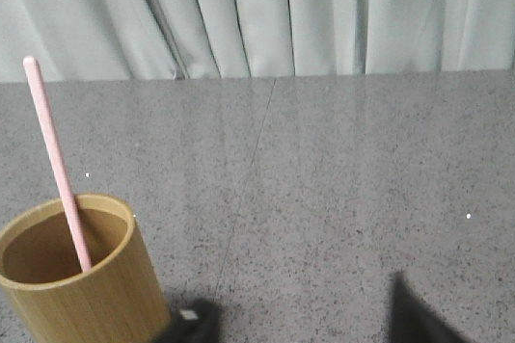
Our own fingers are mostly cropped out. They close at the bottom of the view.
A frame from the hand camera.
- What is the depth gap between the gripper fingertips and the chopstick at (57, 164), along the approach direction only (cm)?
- 18.4 centimetres.
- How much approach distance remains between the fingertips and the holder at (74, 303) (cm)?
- 12.3 centimetres.
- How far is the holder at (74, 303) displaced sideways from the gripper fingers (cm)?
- Left by 12.1 centimetres.
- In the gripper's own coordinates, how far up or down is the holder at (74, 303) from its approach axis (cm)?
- Down by 7.1 centimetres.
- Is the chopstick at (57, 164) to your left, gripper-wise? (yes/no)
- Yes.
